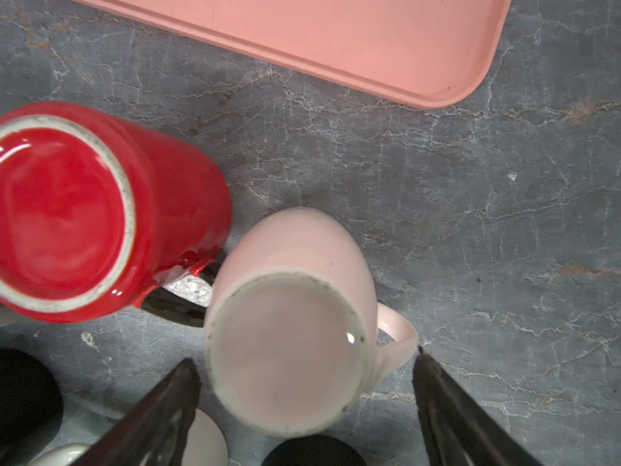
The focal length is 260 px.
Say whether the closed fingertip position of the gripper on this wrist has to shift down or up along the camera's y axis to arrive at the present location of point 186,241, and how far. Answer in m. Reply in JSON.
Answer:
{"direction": "up", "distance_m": 0.044}

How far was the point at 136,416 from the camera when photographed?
0.07 meters

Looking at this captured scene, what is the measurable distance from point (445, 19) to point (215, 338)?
8.28 inches

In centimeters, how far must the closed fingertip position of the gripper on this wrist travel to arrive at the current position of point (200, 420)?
14.6

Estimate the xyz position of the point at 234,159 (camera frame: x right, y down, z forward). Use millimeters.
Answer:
(-52, -47, 177)

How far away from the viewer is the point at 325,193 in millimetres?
179

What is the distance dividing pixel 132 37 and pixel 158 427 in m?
0.21

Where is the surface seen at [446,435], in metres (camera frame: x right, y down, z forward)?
(0.038, 0.053, 0.076)

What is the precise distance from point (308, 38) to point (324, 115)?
46mm

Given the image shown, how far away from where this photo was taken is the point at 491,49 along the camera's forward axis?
154 mm

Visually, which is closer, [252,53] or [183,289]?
[252,53]

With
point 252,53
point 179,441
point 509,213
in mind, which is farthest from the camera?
point 509,213

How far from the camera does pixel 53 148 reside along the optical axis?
0.311 ft

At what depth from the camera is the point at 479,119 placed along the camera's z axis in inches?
6.83

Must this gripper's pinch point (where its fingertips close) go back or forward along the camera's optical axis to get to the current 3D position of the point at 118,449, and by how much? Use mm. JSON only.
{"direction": "back", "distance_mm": 38}

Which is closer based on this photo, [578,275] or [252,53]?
[252,53]

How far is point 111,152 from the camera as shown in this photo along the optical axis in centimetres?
9.4

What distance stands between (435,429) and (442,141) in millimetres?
154

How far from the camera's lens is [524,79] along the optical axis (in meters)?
0.17

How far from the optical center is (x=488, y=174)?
0.18 m

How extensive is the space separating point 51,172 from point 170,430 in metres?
0.10

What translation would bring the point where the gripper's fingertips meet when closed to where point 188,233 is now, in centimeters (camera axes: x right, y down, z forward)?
(-5.7, -4.7, 3.3)

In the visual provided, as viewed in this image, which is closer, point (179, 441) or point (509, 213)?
point (179, 441)

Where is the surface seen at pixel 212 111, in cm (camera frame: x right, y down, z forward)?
(-6.6, -7.7, 17.3)

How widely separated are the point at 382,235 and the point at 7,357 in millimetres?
280

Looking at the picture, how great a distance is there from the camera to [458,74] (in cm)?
16.7

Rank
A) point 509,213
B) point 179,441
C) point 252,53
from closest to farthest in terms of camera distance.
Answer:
point 179,441 → point 252,53 → point 509,213
